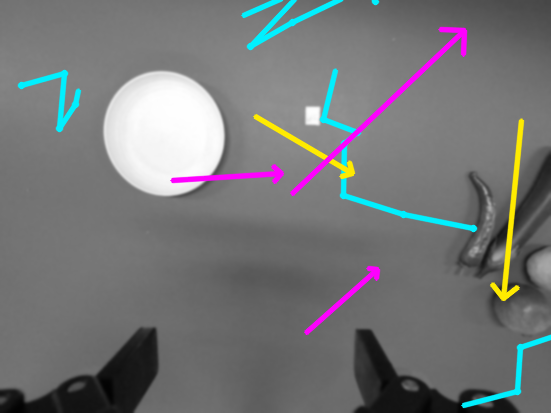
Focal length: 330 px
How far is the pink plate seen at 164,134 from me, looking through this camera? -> 561mm
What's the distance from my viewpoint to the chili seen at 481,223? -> 551mm
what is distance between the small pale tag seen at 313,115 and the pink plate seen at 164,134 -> 253mm
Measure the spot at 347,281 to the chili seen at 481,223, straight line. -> 242mm
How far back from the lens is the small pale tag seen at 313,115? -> 552mm
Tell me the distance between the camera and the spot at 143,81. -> 539mm
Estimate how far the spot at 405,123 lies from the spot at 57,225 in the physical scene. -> 632mm
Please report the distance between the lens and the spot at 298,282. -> 595mm
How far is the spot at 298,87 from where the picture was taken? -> 546mm
